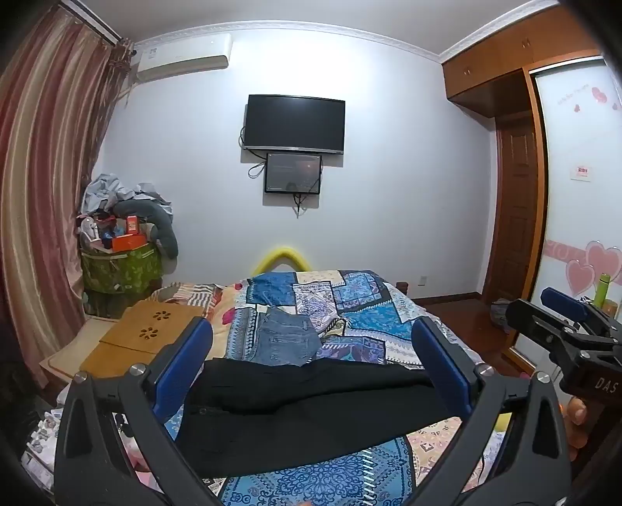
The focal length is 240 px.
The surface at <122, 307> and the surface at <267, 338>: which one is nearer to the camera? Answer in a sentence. Of the surface at <122, 307> and the surface at <267, 338>, the lower depth value goes to the surface at <267, 338>.
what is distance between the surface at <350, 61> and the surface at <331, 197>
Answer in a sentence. The distance separating the surface at <350, 61> and the surface at <331, 197> is roughly 1.22 meters.
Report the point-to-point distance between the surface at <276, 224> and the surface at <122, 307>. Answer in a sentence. The straight-line distance between the surface at <276, 224> and the surface at <122, 307> is 1.34 meters.
